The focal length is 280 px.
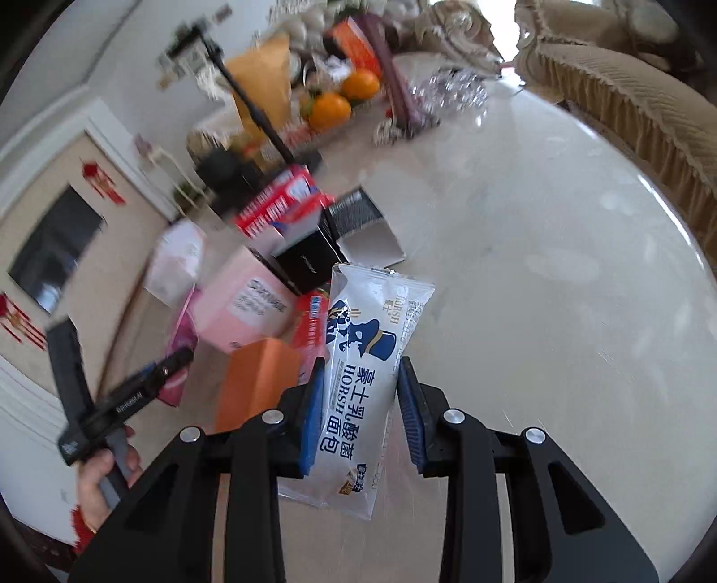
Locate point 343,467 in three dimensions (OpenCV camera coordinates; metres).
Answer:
(-0.008, 0.070, 0.096)

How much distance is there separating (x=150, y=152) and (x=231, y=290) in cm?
360.6

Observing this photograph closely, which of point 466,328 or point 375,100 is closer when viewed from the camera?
point 466,328

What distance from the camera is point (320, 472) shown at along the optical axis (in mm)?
95

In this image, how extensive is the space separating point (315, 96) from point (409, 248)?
1.159 ft

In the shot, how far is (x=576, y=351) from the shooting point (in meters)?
0.118

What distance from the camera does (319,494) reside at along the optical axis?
91mm

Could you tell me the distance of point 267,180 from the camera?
0.432 meters

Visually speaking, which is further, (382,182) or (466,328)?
(382,182)

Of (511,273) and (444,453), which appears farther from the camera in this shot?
(511,273)

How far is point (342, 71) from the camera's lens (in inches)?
21.96

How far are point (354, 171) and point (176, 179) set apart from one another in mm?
3494

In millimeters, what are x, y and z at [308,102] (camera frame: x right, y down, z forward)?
(-91, -319, 370)

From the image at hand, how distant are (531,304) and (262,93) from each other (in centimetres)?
70.0

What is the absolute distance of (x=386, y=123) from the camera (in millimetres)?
379

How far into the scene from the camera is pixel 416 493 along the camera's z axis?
0.117 meters

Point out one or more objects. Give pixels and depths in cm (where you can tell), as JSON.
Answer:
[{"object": "black open box", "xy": [314, 265], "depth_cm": 19.7}, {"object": "pink carton", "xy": [242, 301], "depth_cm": 19.1}, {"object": "red packet", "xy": [309, 328], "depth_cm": 18.7}, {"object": "orange box", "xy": [256, 381]}, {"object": "white bread wrapper", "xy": [368, 372], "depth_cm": 11.1}]

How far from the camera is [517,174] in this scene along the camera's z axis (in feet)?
0.692
